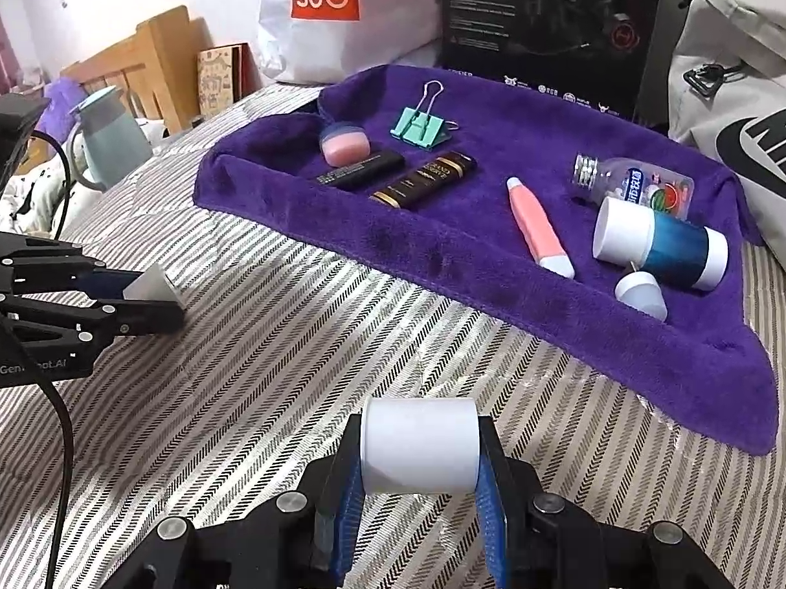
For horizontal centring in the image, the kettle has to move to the right.
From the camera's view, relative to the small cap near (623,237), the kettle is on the left.
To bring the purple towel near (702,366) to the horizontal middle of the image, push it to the left.
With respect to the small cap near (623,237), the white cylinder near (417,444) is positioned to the left in the frame.
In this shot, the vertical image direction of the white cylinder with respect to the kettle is down.
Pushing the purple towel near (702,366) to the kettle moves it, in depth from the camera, farther
